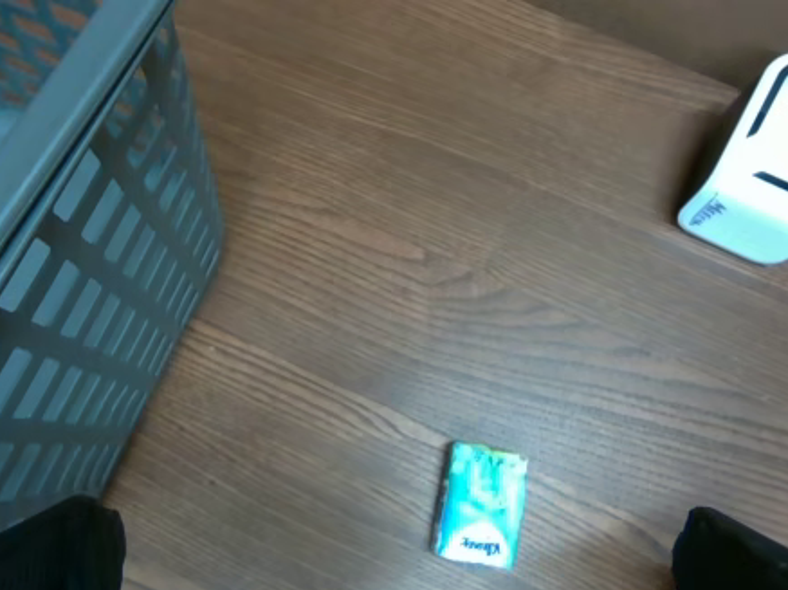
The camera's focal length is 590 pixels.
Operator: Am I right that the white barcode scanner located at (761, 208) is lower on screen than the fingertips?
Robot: No.
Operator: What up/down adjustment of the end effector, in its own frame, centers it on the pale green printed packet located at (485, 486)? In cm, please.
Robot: Down 19.3 cm.
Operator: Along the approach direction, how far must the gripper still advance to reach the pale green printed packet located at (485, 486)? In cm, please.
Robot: 23.1 cm.
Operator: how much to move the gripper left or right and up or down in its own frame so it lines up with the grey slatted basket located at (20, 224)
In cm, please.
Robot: Left 10.3 cm, up 2.7 cm.
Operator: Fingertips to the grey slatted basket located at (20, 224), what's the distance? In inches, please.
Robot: 5.4 in.
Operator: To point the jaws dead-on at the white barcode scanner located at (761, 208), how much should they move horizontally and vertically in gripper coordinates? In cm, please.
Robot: Right 26.0 cm, down 3.3 cm.
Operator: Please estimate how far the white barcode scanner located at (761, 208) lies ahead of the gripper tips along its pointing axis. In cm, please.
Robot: 33.6 cm.
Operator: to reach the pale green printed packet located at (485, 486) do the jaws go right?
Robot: Yes.
